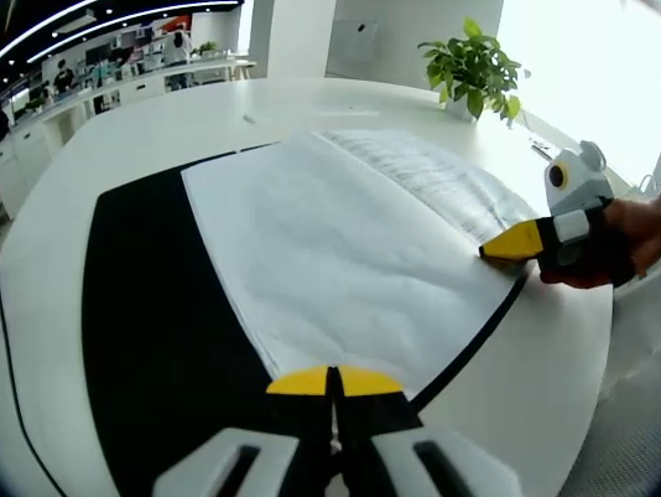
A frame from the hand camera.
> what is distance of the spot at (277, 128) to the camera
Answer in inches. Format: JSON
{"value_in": 14.7}
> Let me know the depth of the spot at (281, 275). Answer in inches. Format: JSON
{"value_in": 6.4}
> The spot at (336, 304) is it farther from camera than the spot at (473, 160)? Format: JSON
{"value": false}
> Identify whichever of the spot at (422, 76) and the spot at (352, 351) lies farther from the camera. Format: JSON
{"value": "spot at (422, 76)"}
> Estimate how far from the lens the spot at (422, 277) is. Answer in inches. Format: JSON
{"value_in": 6.7}
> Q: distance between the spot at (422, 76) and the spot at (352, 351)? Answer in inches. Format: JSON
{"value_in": 116.9}
